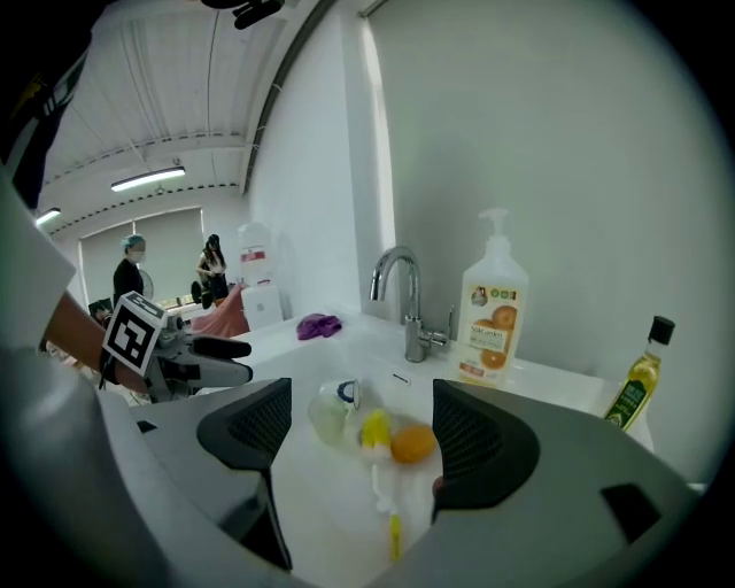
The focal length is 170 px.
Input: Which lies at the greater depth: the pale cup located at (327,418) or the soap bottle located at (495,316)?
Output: The pale cup.
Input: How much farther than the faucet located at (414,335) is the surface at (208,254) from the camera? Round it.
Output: About 62 inches.
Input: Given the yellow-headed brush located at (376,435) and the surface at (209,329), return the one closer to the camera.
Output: The yellow-headed brush located at (376,435).
